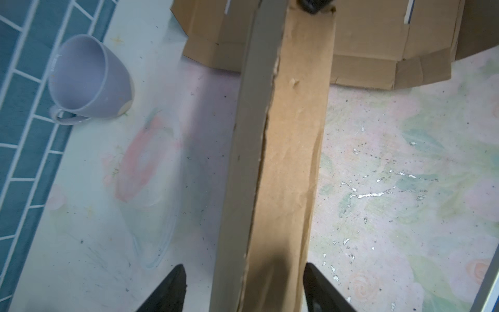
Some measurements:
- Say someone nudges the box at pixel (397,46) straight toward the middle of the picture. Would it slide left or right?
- left
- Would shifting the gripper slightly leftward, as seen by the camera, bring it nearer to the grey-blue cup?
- yes
